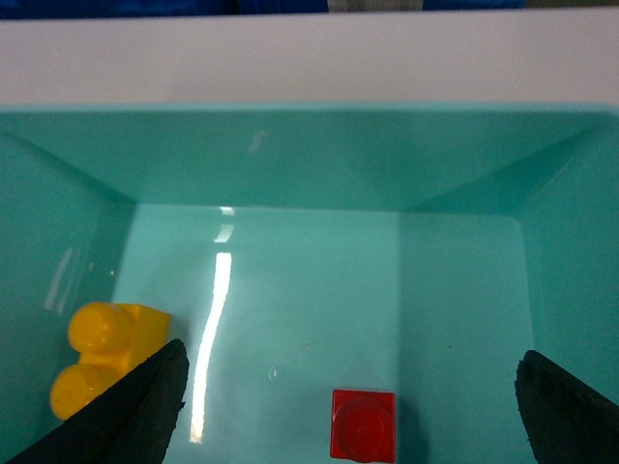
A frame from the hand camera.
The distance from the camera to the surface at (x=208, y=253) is two hundred fifty-nine millimetres.
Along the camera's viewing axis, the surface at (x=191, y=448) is two hundred twenty-three millimetres out.
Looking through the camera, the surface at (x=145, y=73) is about three hundred twelve millimetres away.
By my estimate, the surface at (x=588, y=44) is two hundred sixty millimetres from the camera.
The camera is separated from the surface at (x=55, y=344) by two hundred twenty-five millimetres.
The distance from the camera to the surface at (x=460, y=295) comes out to two hundred thirty-one millimetres.
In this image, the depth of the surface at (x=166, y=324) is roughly two hundred thirty-three millimetres.
